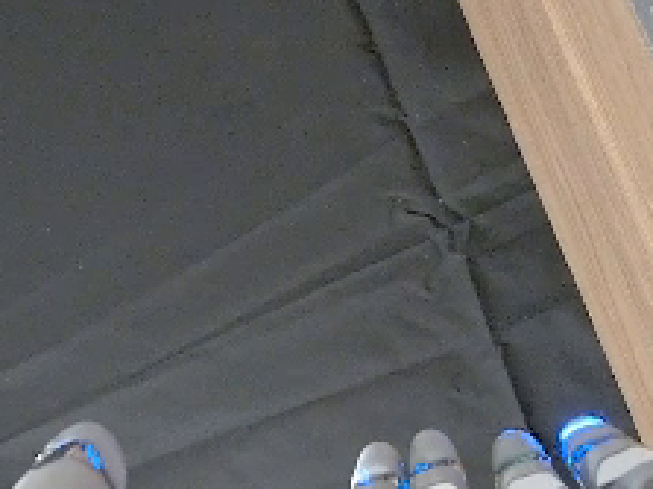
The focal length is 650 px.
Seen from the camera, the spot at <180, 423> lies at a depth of 70.7 cm.
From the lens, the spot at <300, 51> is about 77.3 cm away.
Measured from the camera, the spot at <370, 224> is 69.8 cm away.
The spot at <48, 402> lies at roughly 75.6 cm from the camera.
